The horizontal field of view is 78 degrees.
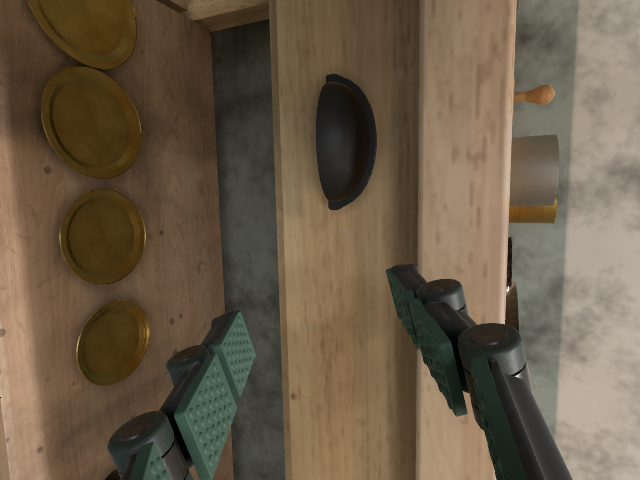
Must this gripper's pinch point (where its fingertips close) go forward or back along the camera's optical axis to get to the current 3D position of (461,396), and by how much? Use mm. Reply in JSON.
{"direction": "back", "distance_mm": 53}

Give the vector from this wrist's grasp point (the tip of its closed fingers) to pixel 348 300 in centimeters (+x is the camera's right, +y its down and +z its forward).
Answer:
(2.3, 1.1, 15.8)

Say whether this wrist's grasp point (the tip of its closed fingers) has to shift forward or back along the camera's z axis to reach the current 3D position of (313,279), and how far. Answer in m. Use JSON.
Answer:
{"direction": "forward", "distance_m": 0.168}

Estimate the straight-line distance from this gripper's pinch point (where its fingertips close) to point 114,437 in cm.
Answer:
8.2

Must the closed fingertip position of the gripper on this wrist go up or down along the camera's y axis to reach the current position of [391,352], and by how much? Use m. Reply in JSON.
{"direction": "down", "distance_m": 0.051}

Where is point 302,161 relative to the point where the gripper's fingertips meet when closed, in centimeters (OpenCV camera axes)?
(-1.4, -10.2, 15.9)

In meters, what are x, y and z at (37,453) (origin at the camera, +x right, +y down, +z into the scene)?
(-0.430, 0.325, 0.606)

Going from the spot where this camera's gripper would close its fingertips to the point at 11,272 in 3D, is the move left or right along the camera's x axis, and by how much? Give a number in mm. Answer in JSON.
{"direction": "left", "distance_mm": 438}

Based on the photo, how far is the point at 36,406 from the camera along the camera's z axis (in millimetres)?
603

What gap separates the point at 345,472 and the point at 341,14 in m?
0.37

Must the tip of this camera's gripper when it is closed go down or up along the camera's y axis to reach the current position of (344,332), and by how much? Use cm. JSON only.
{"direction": "down", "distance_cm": 3.8}

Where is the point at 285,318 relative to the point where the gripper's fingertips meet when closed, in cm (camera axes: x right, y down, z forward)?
(-3.2, 3.4, 20.0)

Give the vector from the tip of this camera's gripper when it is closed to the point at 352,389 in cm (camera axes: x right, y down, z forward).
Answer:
(2.7, 8.6, 16.6)

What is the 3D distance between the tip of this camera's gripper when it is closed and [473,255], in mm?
112

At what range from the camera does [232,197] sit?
1.04 m

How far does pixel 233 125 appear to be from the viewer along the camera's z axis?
3.307ft

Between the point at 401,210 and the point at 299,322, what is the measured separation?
0.429 feet

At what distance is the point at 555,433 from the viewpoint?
2.608 ft

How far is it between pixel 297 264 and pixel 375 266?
2.69 inches

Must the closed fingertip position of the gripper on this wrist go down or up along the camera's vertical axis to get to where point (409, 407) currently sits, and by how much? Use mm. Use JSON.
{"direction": "down", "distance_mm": 94}
